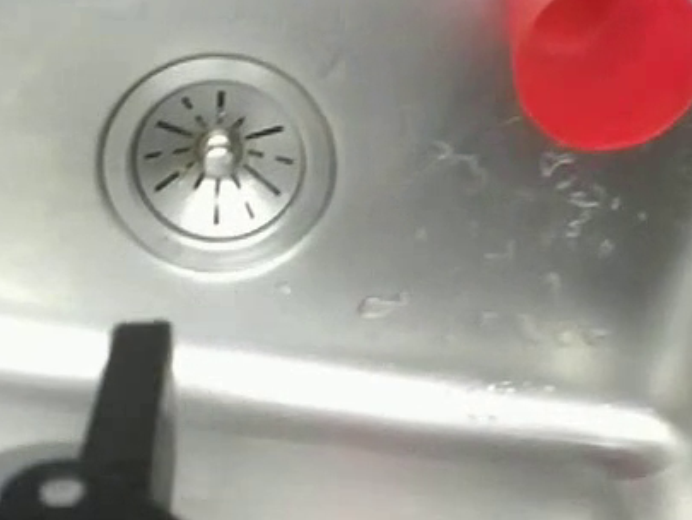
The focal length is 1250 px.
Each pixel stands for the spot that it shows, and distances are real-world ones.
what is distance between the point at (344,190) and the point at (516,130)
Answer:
3.5 in.
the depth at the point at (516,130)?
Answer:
24.0 in.
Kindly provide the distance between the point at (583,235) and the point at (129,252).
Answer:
9.0 in.
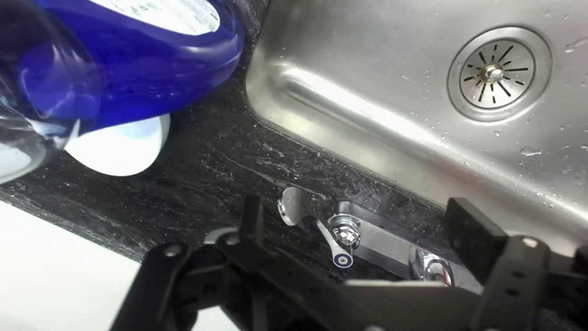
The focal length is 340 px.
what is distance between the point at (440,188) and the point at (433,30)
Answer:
7.7 in.
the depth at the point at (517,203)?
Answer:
17.9 in.
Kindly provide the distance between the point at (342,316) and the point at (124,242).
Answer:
11.3 in.
